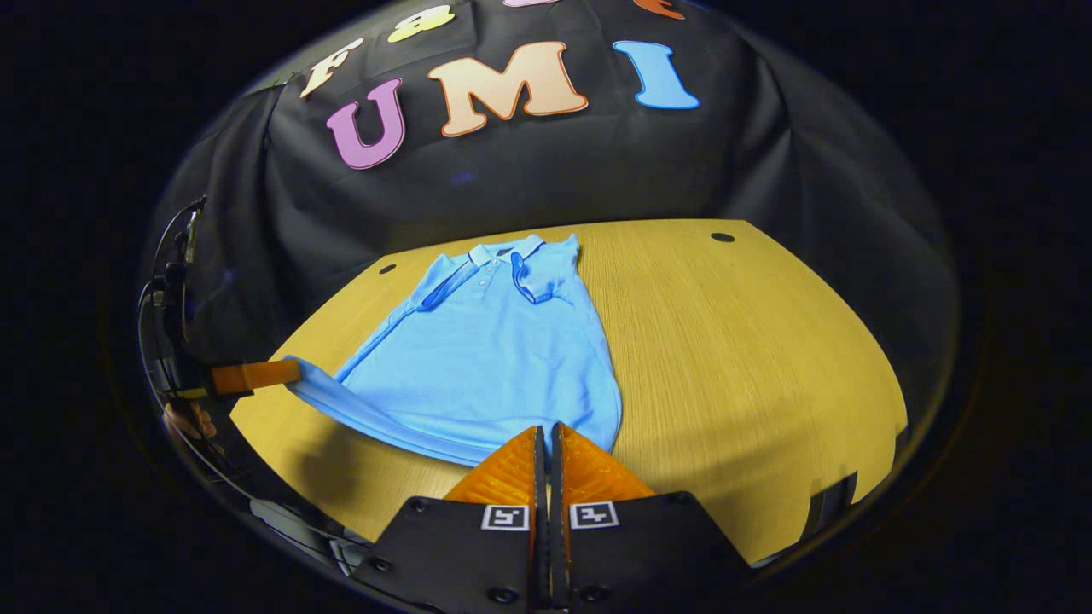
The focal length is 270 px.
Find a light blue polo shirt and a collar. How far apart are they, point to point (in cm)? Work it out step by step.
Light blue polo shirt: pixel (479, 365), depth ≈ 30.7 cm
Collar: pixel (483, 252), depth ≈ 56.8 cm
Difference across the image ≈ 22.7 cm
Depth difference = 56.8 − 30.7 = 26.1 cm
Straight-line distance = √(difference across the image² + depth difference²) = √(22.7² + 26.1²) = 34.6 cm
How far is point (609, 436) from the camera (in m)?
0.20
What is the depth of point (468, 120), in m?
0.48
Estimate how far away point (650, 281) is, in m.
0.39
